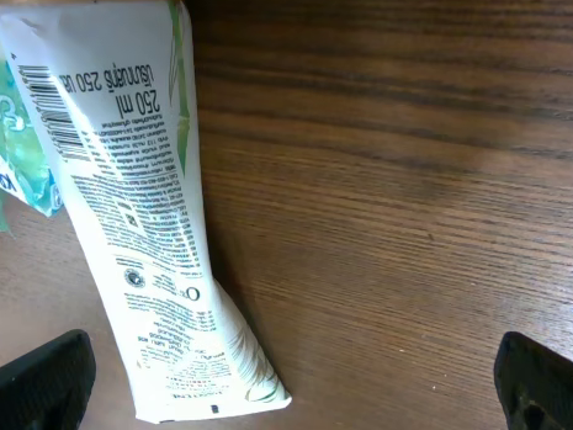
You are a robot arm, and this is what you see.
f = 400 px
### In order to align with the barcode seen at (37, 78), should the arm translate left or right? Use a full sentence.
In the photo, the barcode seen at (37, 78) is found to the left of the gripper.

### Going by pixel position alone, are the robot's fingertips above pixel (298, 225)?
No.

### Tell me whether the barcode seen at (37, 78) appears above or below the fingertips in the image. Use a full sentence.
The barcode seen at (37, 78) appears above the fingertips in the image.

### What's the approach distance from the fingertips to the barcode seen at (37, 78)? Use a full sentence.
The forward offset of the barcode seen at (37, 78) from the gripper's fingertips along the approach axis is 0.026 metres.

